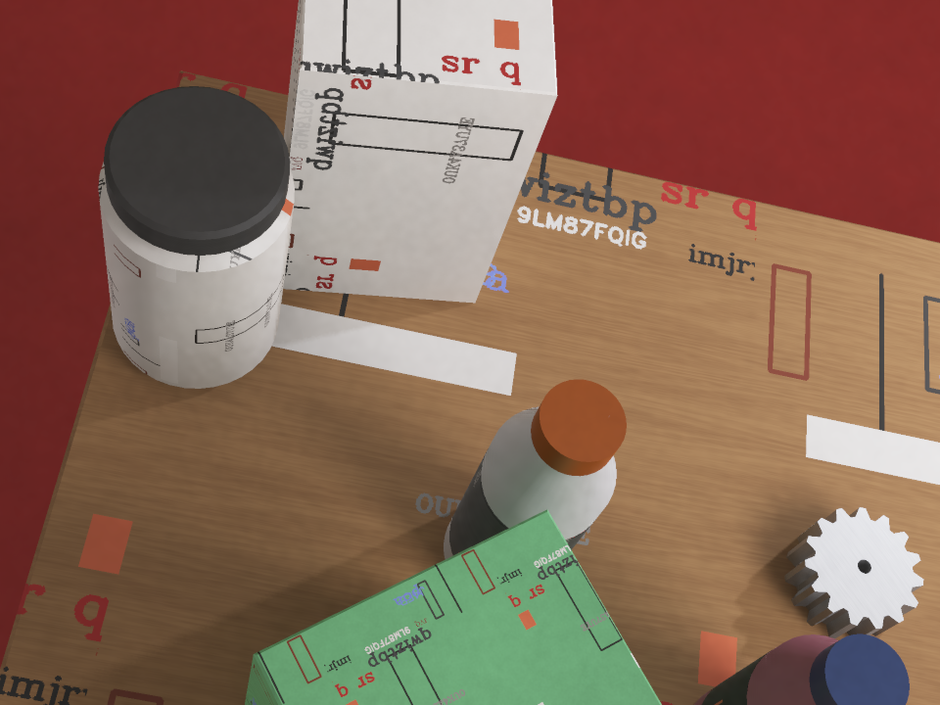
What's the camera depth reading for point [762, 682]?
I'd say 48.6cm.
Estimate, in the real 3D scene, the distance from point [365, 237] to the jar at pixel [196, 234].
Close to 11.3cm.
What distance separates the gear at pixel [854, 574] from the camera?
About 57.9cm from the camera.
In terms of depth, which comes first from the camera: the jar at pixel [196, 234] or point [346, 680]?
I'd say point [346, 680].
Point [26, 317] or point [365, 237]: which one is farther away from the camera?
Point [26, 317] is deeper.
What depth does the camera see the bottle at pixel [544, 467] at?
46.4cm or so.
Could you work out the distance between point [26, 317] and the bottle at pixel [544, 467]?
Looks like 97.3cm.
